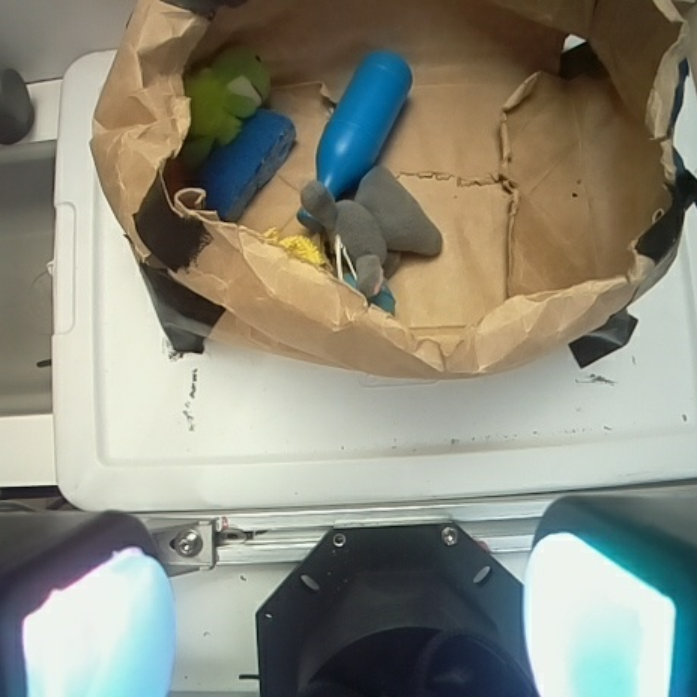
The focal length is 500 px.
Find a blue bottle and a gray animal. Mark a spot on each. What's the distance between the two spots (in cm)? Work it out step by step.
Blue bottle: at (370, 105), depth ≈ 26.8 cm
Gray animal: at (383, 224), depth ≈ 25.6 cm
Difference in the image plane ≈ 7.0 cm
Depth difference = 26.8 − 25.6 = 1.2 cm
Total distance = √(difference in the image plane² + depth difference²) = √(7.0² + 1.2²) = 7.1 cm
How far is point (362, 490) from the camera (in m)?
0.280
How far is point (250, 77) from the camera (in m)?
0.266
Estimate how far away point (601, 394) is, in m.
0.280
